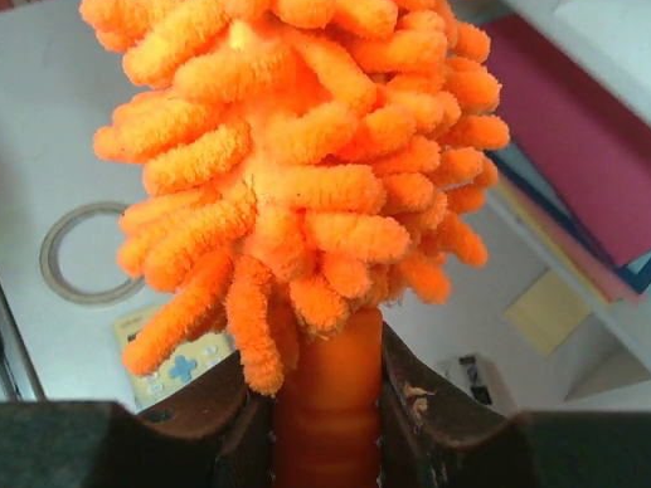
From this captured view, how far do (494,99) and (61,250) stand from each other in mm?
410

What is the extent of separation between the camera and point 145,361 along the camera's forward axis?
8.8 centimetres

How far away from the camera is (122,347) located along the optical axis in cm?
38.1

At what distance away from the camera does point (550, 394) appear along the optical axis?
0.402 meters

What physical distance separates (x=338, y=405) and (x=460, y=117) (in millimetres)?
66

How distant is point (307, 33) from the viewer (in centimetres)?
8.9

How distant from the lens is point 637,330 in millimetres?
299

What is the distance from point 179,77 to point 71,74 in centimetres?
50.0

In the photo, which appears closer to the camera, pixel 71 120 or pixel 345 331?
pixel 345 331

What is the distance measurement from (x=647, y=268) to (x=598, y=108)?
126mm

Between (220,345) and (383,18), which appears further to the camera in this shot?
(220,345)

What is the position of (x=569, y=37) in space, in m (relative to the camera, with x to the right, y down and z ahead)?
(0.112, -0.095, 0.230)

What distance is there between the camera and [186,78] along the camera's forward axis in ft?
0.274

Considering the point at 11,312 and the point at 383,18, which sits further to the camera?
the point at 11,312

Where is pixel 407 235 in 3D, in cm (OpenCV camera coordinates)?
(1.4, -0.1, 8.4)

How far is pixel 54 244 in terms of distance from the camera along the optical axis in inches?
16.72

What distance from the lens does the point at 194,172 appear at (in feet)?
0.292

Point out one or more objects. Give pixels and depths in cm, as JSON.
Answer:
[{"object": "fluff", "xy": [299, 126], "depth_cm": 8.4}, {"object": "handle", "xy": [326, 465], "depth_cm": 9.7}]
